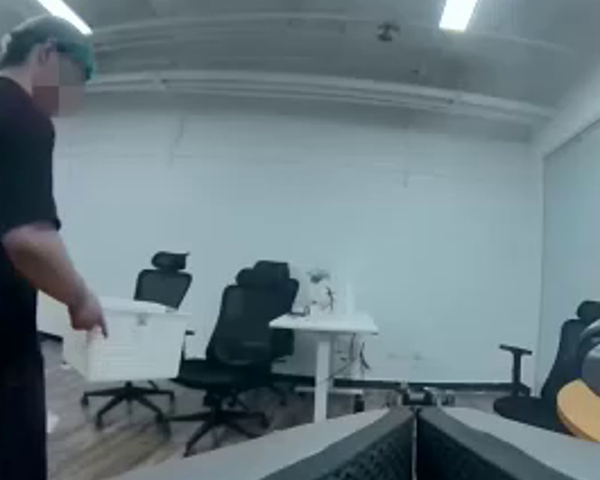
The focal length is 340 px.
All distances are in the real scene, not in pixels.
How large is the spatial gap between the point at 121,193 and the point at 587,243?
14.252ft

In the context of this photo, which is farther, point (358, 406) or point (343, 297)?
point (343, 297)

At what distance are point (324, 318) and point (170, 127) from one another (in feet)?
8.955

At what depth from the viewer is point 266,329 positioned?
7.555 ft

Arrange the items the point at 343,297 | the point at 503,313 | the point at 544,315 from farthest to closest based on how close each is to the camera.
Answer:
the point at 503,313 > the point at 544,315 > the point at 343,297

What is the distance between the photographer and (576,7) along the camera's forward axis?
1.894 m

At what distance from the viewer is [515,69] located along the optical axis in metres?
2.821

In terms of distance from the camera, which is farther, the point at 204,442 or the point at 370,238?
the point at 370,238

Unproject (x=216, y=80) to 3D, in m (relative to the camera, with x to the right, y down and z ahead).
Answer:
(-0.819, -1.441, 3.082)

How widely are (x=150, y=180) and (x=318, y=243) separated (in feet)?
6.185

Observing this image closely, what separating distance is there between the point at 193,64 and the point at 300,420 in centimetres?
358.8

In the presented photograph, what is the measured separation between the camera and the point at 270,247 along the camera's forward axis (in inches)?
128.50

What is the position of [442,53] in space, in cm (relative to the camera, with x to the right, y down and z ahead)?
(130.8, -188.7, 291.1)

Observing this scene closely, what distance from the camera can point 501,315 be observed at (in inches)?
106.66

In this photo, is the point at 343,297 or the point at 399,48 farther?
the point at 399,48

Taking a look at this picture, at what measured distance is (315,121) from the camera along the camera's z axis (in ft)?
11.052

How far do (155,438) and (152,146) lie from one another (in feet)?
9.309

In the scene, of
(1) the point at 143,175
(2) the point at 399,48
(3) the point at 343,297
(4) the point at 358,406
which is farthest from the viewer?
(1) the point at 143,175

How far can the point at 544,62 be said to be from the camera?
252.7cm

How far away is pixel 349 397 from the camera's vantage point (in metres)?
2.685

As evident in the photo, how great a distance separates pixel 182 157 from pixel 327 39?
73.85 inches

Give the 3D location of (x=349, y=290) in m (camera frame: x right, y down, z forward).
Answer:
(0.306, 0.325, 2.149)

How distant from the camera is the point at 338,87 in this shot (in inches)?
111.63
